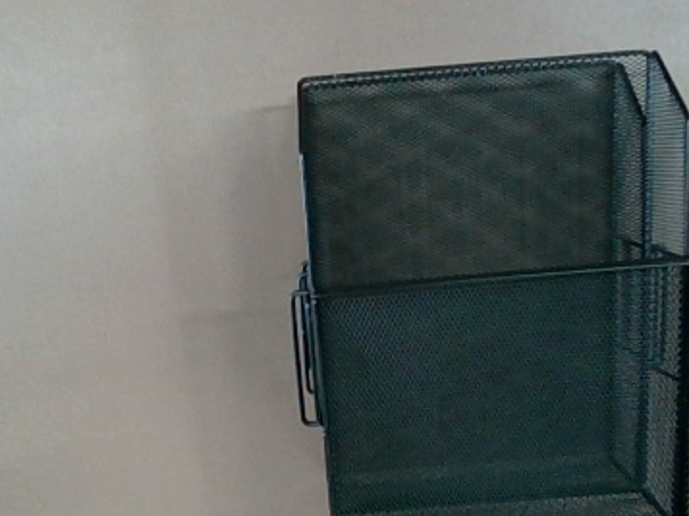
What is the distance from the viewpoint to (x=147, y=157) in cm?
58.8

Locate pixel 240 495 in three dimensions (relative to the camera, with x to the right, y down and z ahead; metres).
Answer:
(-0.091, 0.207, 0.631)

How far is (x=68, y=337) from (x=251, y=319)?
0.503 feet

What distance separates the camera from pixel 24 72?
22.61 inches

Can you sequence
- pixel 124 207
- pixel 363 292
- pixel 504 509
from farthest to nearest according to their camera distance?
pixel 124 207 → pixel 504 509 → pixel 363 292

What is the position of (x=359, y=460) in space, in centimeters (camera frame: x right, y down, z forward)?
(1.3, 17.3, 62.6)

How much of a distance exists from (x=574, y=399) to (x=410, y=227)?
0.200 metres

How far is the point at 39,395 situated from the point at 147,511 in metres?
0.137

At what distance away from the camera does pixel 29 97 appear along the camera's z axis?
1.893 ft

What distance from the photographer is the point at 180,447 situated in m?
0.622

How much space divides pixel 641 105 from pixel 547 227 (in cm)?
11.4

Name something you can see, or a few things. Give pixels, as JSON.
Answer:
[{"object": "black wire-mesh basket", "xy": [508, 259]}]

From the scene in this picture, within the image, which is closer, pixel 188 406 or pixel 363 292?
pixel 363 292

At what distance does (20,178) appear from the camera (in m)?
0.585

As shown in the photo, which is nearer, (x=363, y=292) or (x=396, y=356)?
(x=363, y=292)

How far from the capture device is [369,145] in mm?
594

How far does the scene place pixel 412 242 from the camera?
0.606 meters

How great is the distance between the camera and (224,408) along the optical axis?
0.619 m
